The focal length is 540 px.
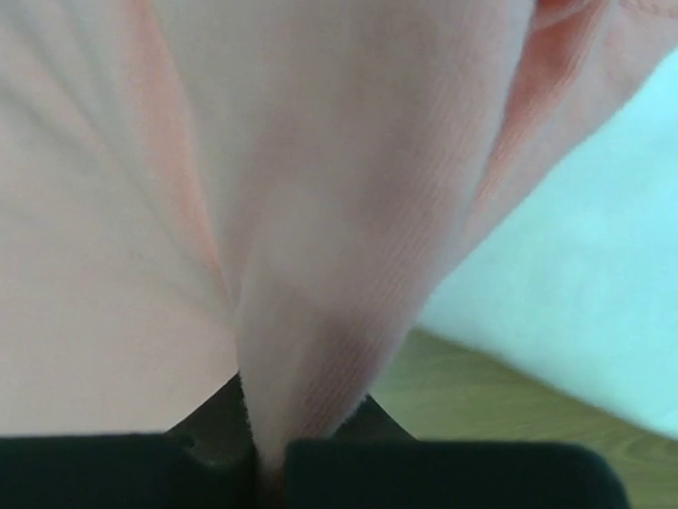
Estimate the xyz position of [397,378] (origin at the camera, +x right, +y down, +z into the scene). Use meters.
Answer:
(0.028, 0.060, 0.263)

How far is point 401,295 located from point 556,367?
0.515 ft

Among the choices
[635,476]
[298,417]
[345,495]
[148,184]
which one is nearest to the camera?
[345,495]

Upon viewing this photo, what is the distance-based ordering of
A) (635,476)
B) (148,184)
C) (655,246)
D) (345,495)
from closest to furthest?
(345,495) → (148,184) → (655,246) → (635,476)

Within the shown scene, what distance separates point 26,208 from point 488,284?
0.577 ft

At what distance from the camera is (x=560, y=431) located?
29.4 cm

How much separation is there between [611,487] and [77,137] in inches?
7.89

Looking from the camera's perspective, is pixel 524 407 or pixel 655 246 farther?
pixel 524 407

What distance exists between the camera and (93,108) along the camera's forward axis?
18.3 cm

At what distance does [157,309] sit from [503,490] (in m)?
0.20

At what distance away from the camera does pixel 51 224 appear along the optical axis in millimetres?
203

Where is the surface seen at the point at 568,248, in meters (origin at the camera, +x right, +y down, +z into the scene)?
(0.085, -0.002, 0.202)

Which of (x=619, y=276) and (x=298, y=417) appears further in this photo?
(x=619, y=276)

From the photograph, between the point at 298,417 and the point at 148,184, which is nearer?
the point at 298,417

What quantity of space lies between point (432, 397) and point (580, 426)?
0.307 ft

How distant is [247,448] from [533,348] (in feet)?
0.56

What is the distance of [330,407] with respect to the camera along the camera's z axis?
0.285ft

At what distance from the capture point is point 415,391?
0.27 m

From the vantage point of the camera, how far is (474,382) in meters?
0.27

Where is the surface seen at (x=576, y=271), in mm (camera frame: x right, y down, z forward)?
(89, 6, 205)

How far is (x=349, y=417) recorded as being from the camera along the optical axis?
85mm

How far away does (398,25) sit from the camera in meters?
0.09

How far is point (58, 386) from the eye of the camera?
21.6 centimetres
